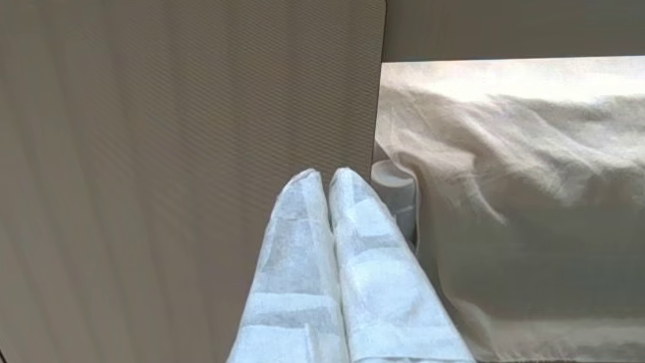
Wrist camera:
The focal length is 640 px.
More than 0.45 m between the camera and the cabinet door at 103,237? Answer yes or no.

yes

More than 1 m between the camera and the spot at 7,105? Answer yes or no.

no

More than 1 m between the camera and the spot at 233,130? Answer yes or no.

no

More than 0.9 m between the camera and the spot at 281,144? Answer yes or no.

no

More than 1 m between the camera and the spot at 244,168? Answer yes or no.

no

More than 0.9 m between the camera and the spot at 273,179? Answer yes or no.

no

